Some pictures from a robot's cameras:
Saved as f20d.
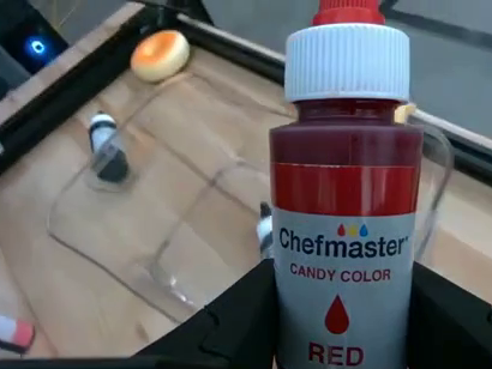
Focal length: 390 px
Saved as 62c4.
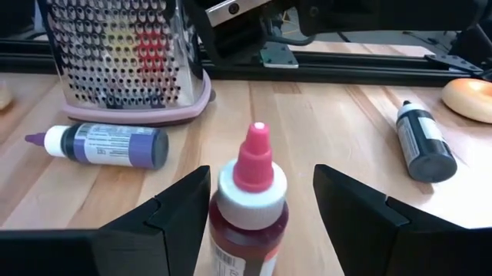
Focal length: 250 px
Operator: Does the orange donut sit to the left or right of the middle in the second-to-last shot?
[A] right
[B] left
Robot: B
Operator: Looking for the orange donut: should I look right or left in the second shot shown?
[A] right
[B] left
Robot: A
